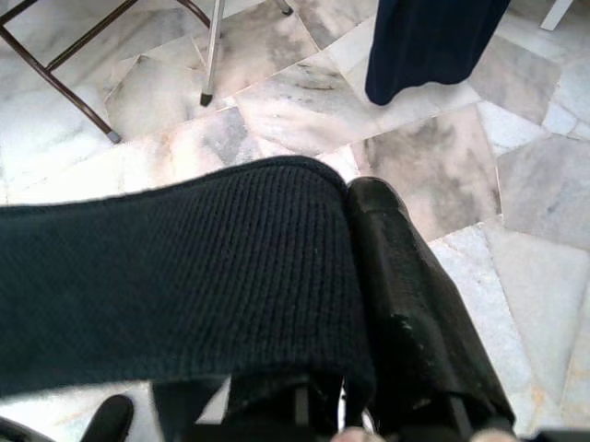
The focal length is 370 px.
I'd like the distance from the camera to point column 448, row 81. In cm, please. That's 96.1 cm.
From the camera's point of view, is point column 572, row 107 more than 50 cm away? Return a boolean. true
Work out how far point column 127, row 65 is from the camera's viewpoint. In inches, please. Roughly 41.3 in.
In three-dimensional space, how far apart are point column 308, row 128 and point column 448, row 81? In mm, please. 381 mm or so.
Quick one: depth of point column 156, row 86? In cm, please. It's roughly 100.9 cm from the lens.
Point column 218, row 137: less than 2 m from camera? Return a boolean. true
